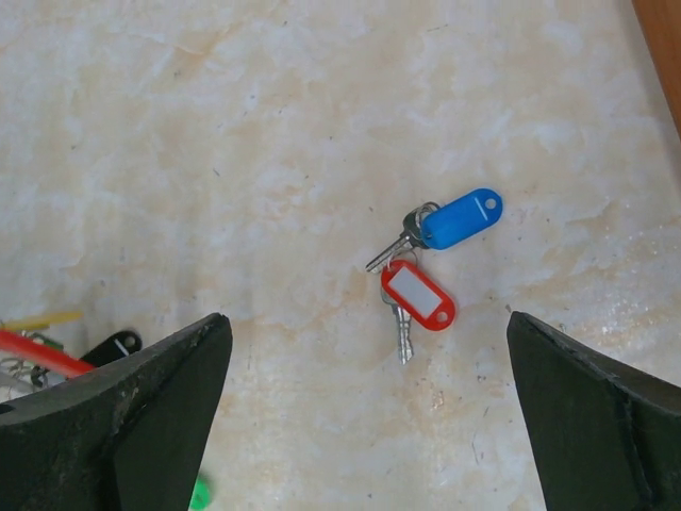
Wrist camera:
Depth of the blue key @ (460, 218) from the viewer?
The camera is 10.0 inches from the blue key @ (460, 218).
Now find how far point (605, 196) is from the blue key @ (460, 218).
It's about 3.1 inches.
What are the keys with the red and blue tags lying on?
They are lying on a beige surface with a marble-like pattern.
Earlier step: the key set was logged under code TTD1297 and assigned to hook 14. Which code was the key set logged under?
TTD1297
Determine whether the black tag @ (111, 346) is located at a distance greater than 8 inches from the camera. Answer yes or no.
yes
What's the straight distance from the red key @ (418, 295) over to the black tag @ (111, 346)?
Straight line: 8.5 inches.
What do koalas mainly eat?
Koalas mainly eat eucalyptus leaves.
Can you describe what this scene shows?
Two metal keys with plastic tags, one blue and one red, lie on a beige, marble-patterned surface between two dark gripper fingers. At the left edge there are more items, including a black tag, something red and something yellow. A bit of a green object shows near the bottom, and a brown edge is visible in the top right corner.
